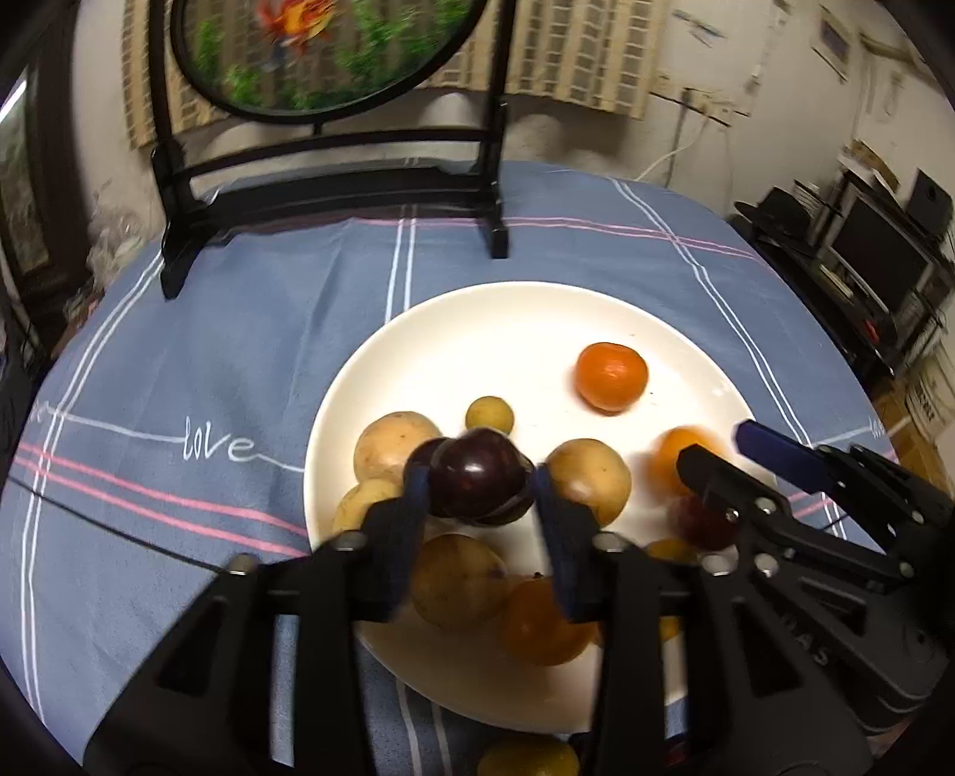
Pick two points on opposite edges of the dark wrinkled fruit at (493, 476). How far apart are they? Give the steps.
Physical size ~ 3.1 cm
Edge pixels: (429, 476), (528, 476)
Apparent size = 528 - 429 = 99 px
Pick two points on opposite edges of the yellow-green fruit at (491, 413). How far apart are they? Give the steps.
Physical size ~ 2.3 cm
Edge pixels: (467, 411), (514, 416)
Apparent size = sqrt((514 - 467)**2 + (416 - 411)**2) = 47 px
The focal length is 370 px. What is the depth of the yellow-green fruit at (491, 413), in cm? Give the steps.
Distance from the camera = focal length * physical size / apparent size = 370 * 2.3 / 47 = 18.1 cm
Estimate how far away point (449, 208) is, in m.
0.391
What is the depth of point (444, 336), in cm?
22.1
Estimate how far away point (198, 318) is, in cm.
23.9
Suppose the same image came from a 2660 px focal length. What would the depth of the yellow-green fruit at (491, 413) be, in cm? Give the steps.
Distance from the camera = focal length * physical size / apparent size = 2660 * 2.3 / 47 = 130.2 cm
